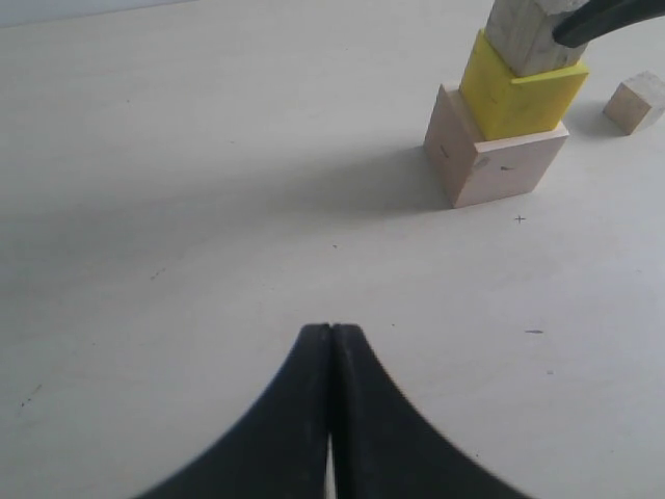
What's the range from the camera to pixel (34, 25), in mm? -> Estimated at 582 mm.
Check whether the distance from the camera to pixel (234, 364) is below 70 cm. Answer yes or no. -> Yes.
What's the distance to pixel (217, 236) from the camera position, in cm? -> I'd estimate 44.1 cm.
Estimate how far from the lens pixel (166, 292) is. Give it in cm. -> Looks like 41.2 cm.
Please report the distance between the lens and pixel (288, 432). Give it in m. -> Maybe 0.073 m.
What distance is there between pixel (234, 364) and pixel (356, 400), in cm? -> 31.8 cm or so.
